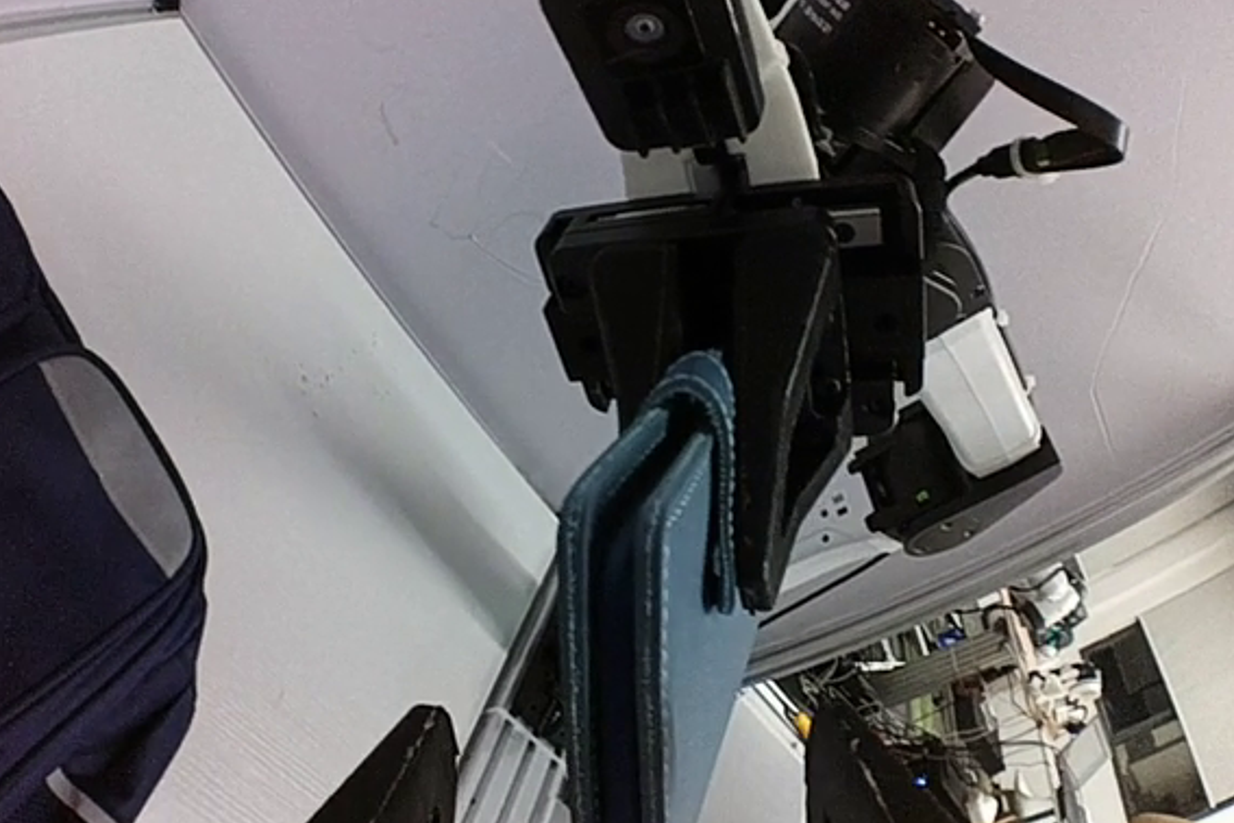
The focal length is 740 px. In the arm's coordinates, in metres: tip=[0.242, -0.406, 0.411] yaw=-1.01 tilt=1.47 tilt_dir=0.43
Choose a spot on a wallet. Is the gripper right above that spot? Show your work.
Wallet: pixel (656, 632)
Where the gripper would land: (643, 734)
Offset right in the picture ≈ -0.015 m
Offset up in the picture ≈ 0.005 m
Picture right, in the arm's axes = (cos(yaw), sin(yaw)) = (cos(-1.01), sin(-1.01)) = (0.532, -0.847)
Picture up, in the arm's axes = (-sin(yaw), cos(yaw)) = (0.847, 0.532)
Move = offset right · picture right + offset up · picture up = -0.015 · (0.532, -0.847) + 0.005 · (0.847, 0.532) = (-0.004, 0.015) m
New position = tip + move = (0.242, -0.406) + (-0.004, 0.015) = (0.238, -0.391) m
Length of the move = √((-0.004)² + 0.015²) = 0.016 m
Lined up (within 0.02 m)? 0.016 < 0.02, so yes
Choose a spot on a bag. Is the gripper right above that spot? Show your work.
Bag: pixel (81, 525)
Where the gripper would land: (643, 734)
Offset right in the picture ≈ -0.064 m
Offset up in the picture ≈ 0.111 m
Picture right, in the arm's axes = (cos(yaw), sin(yaw)) = (cos(-1.01), sin(-1.01)) = (0.532, -0.847)
Picture up, in the arm's axes = (-sin(yaw), cos(yaw)) = (0.847, 0.532)
Move = offset right · picture right + offset up · picture up = -0.064 · (0.532, -0.847) + 0.111 · (0.847, 0.532) = (0.060, 0.113) m
New position = tip + move = (0.242, -0.406) + (0.060, 0.113) = (0.302, -0.293) m
Length of the move = √(0.060² + 0.113²) = 0.128 m
Lined up (within 0.02 m)? 0.128 ≥ 0.02, so no
